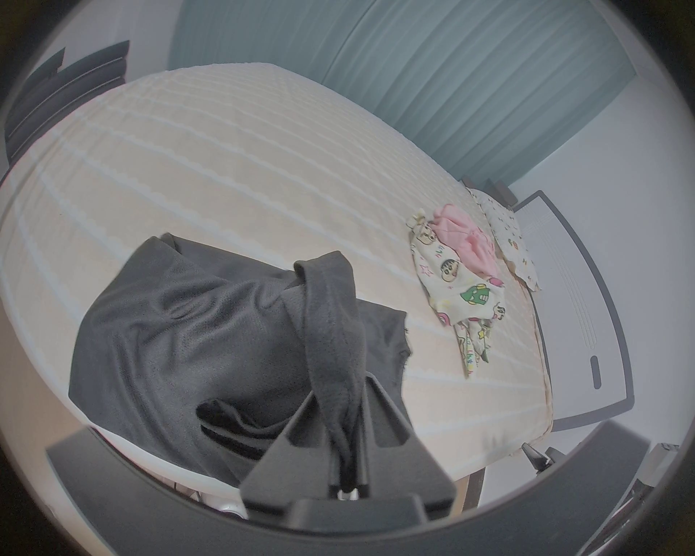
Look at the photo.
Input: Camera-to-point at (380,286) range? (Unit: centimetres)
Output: 26.9
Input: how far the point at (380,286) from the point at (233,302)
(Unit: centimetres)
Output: 19.4
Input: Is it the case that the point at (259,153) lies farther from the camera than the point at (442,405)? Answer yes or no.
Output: yes
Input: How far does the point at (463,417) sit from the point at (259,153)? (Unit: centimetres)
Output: 56.7
